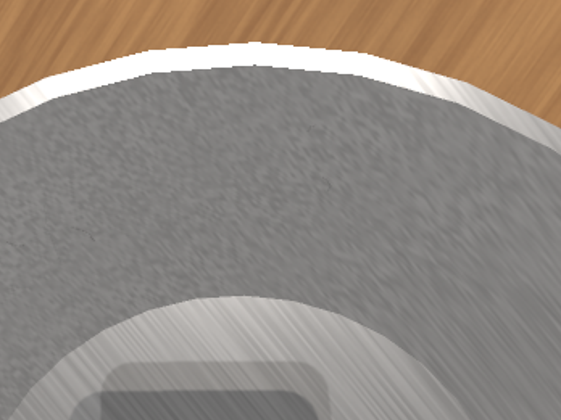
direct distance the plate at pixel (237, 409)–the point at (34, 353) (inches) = 1.4
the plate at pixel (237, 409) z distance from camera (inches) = 4.5
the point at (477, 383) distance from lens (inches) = 4.6
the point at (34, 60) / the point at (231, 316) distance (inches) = 2.2
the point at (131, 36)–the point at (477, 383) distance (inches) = 3.3
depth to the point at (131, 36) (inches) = 4.7
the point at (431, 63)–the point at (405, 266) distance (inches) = 1.4
